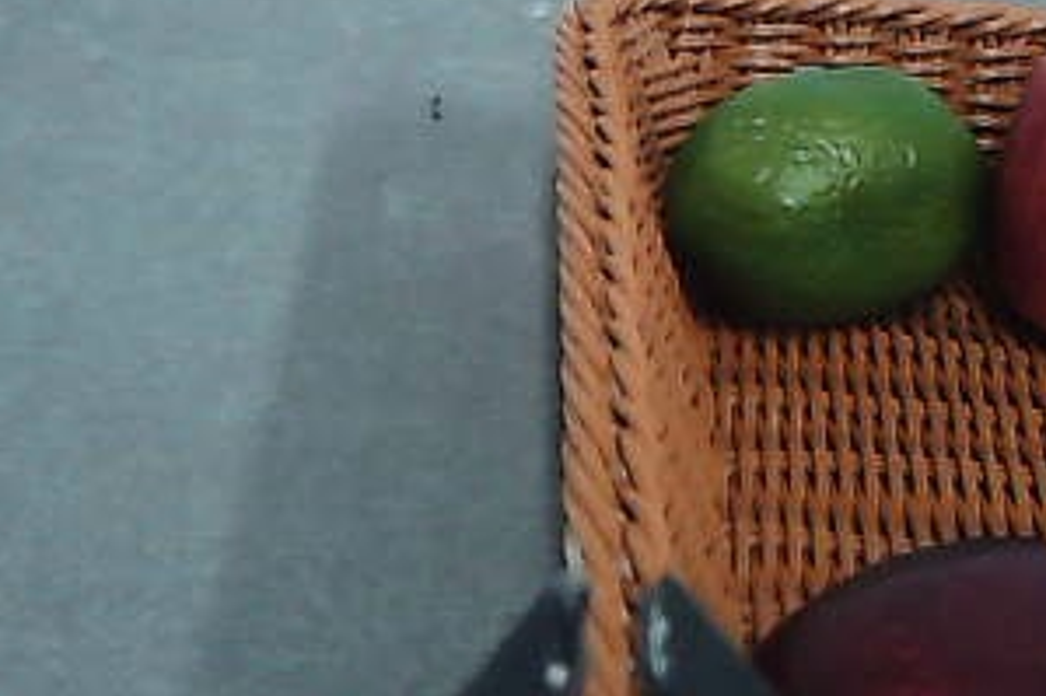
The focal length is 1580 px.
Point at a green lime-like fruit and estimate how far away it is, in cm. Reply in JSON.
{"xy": [820, 201], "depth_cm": 33.6}
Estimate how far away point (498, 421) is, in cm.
34.5
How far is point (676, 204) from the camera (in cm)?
34.9
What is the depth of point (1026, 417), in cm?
34.7
